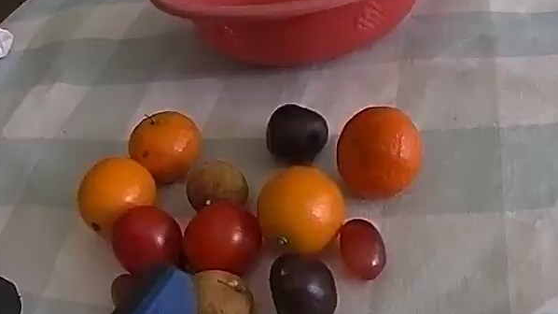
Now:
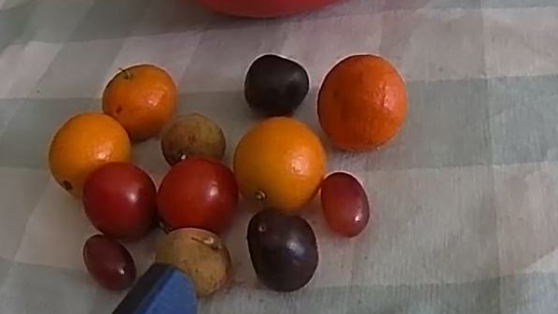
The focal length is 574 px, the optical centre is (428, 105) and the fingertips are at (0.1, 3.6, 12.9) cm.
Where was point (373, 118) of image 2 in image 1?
[390, 167]
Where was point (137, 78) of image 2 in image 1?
[163, 124]
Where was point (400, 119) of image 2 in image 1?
[416, 167]
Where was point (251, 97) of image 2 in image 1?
[273, 145]
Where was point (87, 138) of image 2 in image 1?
[115, 182]
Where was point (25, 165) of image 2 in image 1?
[53, 205]
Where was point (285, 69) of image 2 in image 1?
[305, 118]
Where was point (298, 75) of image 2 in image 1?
[317, 124]
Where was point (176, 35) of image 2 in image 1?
[200, 82]
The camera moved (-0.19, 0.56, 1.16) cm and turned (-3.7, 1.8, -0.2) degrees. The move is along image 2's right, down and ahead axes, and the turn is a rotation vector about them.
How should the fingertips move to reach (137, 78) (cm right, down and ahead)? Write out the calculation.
Same point in image 1: (163, 124)
Lens distortion: too large to triangulate
Estimated depth ≈ 24.9 cm
Right of the camera ≈ -13.9 cm
Down from the camera ≈ -1.3 cm
From the fingertips = (right, down, depth) - fingertips = (-13.9, -1.3, 24.9) - (0.1, 3.6, 12.9) = (-14.0, -4.9, 12.0) cm
Would the fingertips close on that exact spot? no
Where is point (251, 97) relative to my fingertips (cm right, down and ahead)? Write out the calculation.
Same point in image 1: (273, 145)
Lens distortion: too large to triangulate
Estimated depth ≈ 25.6 cm
Right of the camera ≈ -8.2 cm
Down from the camera ≈ -0.4 cm
From the fingertips = (right, down, depth) - fingertips = (-8.2, -0.4, 25.6) - (0.1, 3.6, 12.9) = (-8.3, -4.0, 12.7) cm
Would the fingertips close on that exact spot? no
